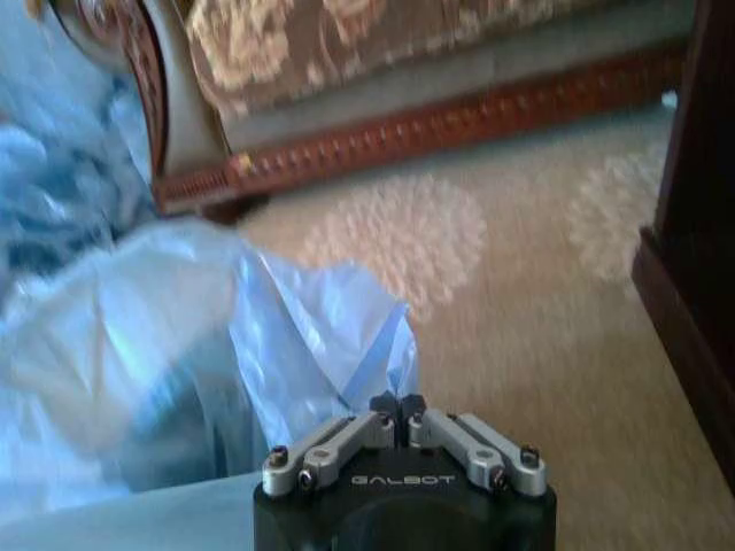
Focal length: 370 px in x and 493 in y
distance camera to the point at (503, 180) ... 884 mm
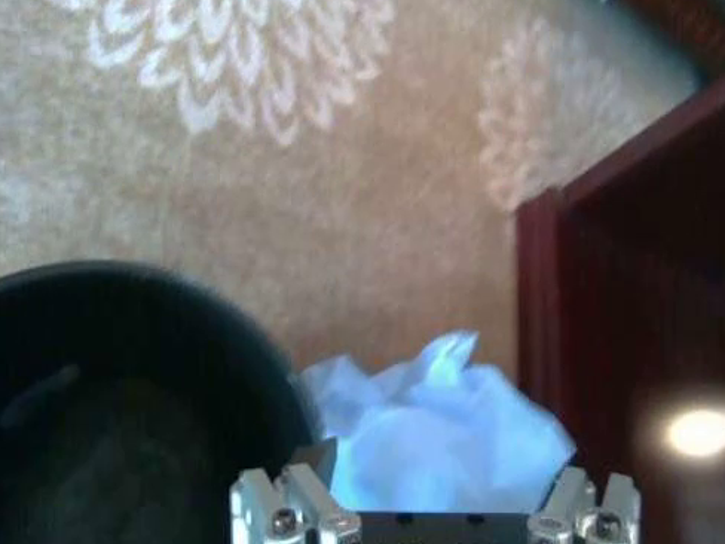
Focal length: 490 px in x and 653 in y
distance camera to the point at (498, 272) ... 675 mm
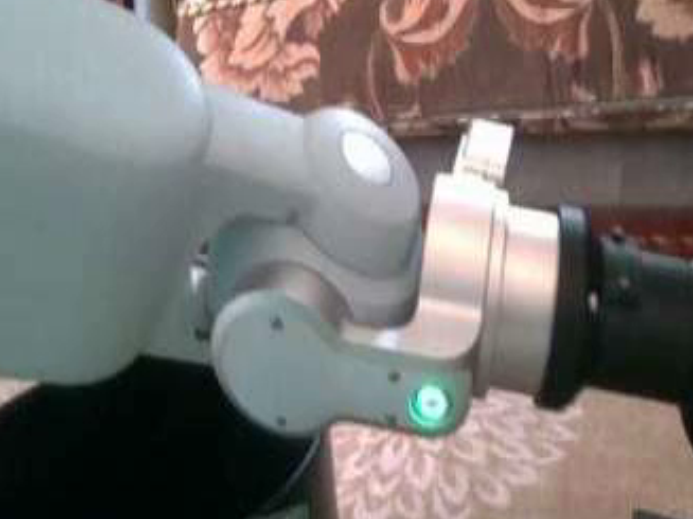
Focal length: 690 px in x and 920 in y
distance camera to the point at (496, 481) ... 776 mm
